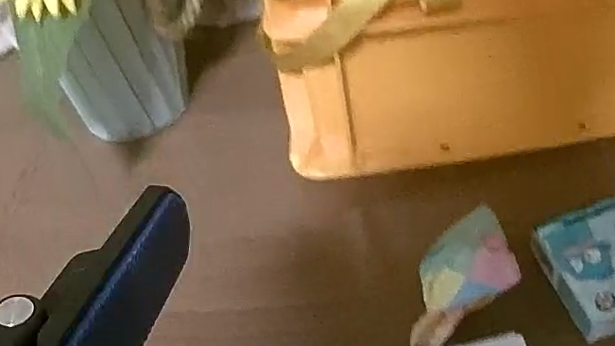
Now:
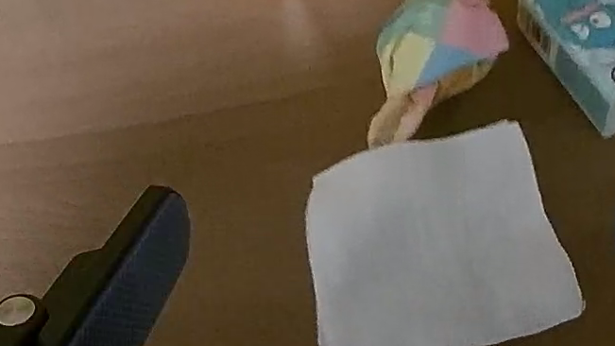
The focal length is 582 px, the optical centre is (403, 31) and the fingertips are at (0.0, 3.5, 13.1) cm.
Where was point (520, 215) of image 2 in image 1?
out of view
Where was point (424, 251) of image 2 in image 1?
out of view
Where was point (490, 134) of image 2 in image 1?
[501, 343]
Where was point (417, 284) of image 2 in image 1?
out of view
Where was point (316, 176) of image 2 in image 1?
out of view
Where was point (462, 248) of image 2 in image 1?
out of view
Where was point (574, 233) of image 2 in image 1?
out of view
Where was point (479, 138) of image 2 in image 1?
[492, 345]
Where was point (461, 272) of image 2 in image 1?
out of view
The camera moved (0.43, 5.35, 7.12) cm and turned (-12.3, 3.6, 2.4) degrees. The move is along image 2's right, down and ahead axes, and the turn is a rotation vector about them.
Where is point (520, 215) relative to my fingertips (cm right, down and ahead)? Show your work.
Same point in image 1: out of view, so can't triangulate
Estimated depth ≈ 18.2 cm
Right of the camera ≈ 3.8 cm
Down from the camera ≈ 6.0 cm
From the fingertips = (right, down, depth) - fingertips = (3.8, 6.0, 18.2) - (0.0, 3.5, 13.1) = (3.8, 2.5, 5.1) cm
Is that point where the fingertips would close? no
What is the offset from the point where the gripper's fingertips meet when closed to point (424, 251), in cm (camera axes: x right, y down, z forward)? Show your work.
Same point in image 1: out of view, so can't triangulate
Estimated depth ≈ 17.6 cm
Right of the camera ≈ 0.7 cm
Down from the camera ≈ 7.0 cm
From the fingertips = (right, down, depth) - fingertips = (0.7, 7.0, 17.6) - (0.0, 3.5, 13.1) = (0.7, 3.5, 4.5) cm
Is that point where the fingertips would close? no
